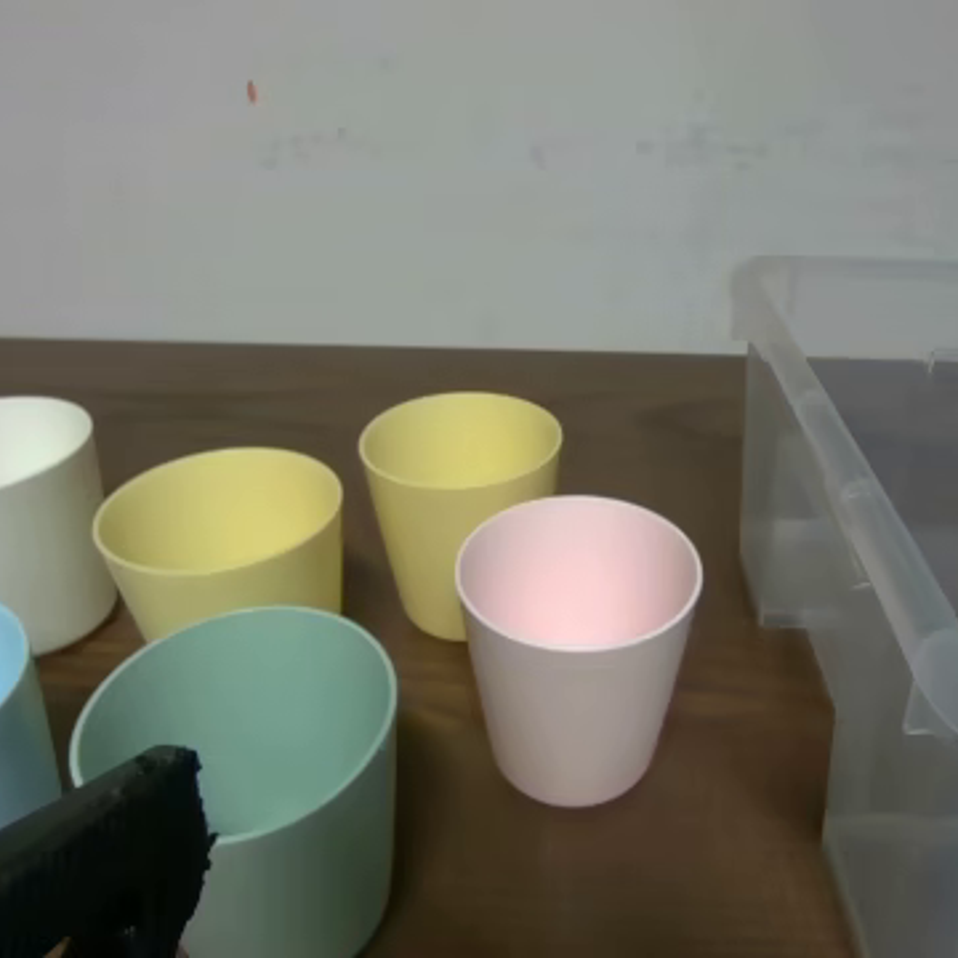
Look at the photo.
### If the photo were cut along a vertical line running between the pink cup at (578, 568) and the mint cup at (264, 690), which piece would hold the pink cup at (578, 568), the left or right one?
right

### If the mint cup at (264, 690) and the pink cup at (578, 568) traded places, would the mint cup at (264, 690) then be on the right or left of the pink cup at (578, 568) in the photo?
right

